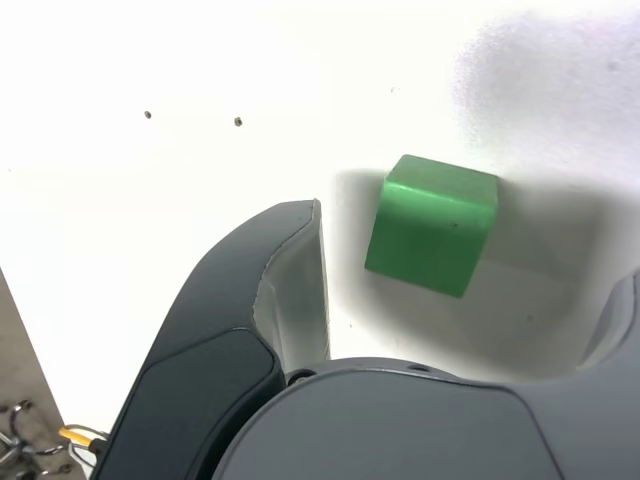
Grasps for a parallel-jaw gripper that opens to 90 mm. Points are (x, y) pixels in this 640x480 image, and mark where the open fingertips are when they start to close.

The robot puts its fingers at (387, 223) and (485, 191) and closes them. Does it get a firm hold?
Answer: No

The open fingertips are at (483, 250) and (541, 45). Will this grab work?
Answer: No

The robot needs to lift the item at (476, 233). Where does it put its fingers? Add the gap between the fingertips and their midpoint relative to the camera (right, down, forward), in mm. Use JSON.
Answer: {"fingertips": [[364, 193], [509, 233]], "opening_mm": 63, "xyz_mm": [50, -12, 168]}

